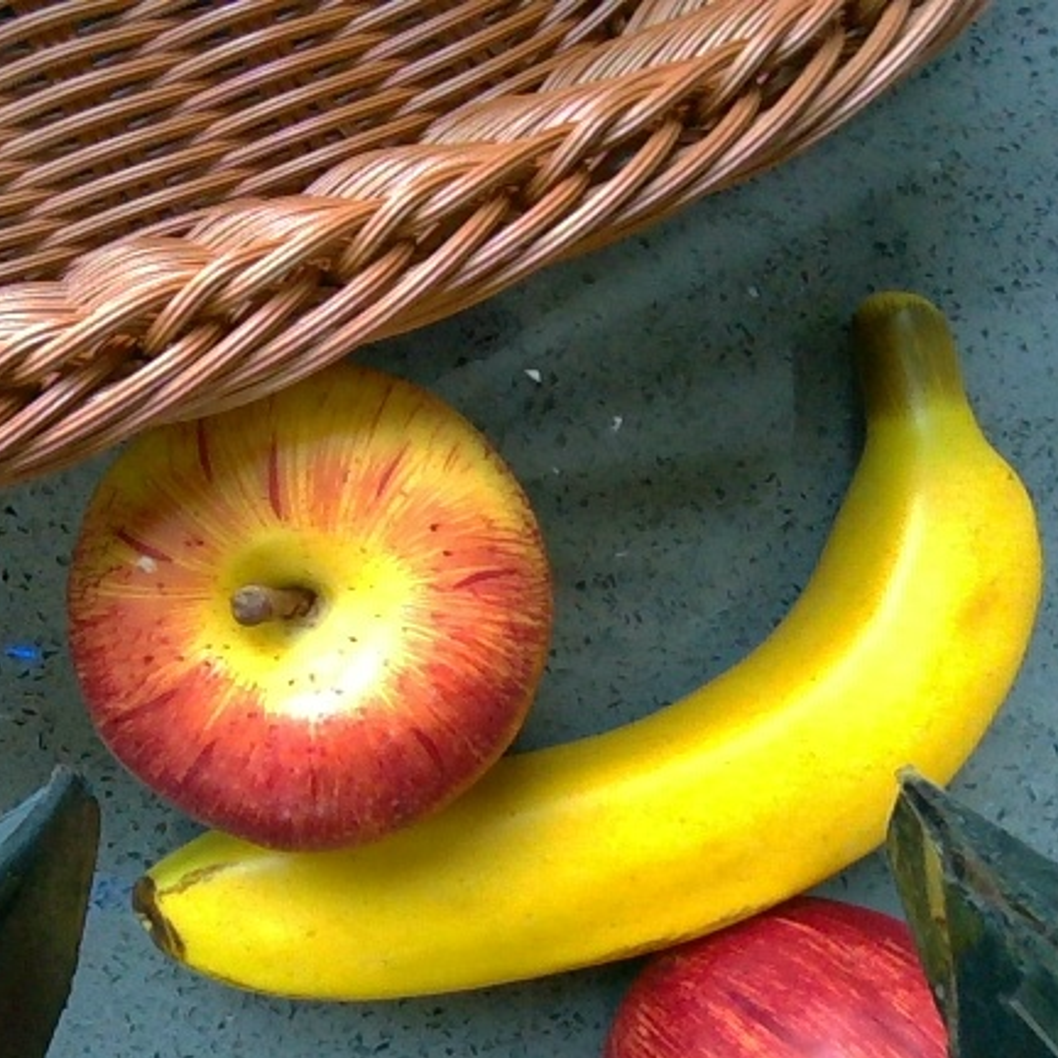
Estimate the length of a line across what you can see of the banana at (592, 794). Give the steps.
Real span: about 16.5 cm
Edge pixels: (335, 998), (1007, 467)
Span in the image = sqrt((1007 - 335)^2 + (998 - 467)^2) = 856 px
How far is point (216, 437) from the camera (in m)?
0.13
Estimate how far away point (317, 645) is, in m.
0.14
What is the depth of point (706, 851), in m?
0.17
